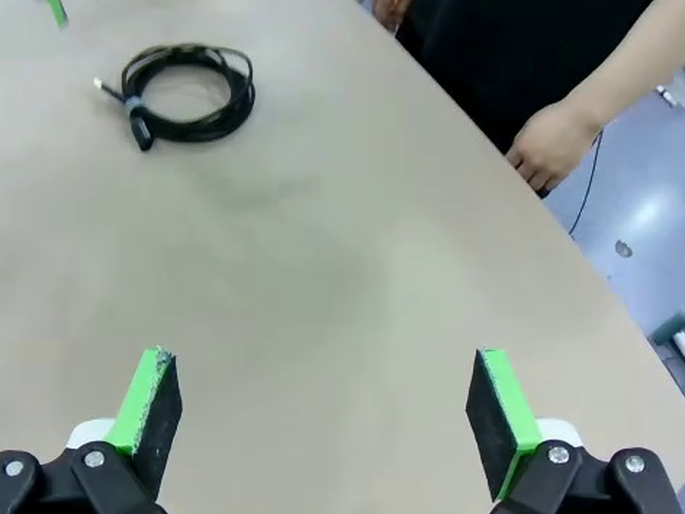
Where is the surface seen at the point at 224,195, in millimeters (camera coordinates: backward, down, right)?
(-447, -54, -103)

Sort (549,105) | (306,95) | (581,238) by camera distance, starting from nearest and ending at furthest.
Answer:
(306,95) → (549,105) → (581,238)

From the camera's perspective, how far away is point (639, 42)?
50.2 cm

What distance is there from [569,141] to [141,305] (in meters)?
0.510

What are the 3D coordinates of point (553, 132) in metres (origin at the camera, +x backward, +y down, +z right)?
(-0.589, -0.148, 0.259)

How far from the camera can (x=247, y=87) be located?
0.496 m

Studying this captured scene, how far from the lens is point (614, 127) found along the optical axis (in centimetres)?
230.8

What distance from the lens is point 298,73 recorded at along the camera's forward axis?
559 millimetres

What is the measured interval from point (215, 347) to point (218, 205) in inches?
5.16

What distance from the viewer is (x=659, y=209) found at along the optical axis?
2.032m

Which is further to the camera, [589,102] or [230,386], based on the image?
[589,102]

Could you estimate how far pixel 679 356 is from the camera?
63.03 inches

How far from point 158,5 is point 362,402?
540 millimetres

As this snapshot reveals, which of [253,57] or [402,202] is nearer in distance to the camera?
[402,202]

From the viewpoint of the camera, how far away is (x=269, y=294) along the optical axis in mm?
405

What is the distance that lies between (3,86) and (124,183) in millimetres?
216

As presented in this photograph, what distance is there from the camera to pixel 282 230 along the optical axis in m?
0.440

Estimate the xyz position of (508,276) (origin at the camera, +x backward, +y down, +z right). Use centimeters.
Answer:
(-46.6, 1.9, 15.3)

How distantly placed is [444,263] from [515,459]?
0.363 m

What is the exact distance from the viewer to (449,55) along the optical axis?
2.347 ft

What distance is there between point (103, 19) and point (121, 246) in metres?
0.342

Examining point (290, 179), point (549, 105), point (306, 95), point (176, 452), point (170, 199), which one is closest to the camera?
point (176, 452)

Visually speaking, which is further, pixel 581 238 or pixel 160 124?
pixel 581 238
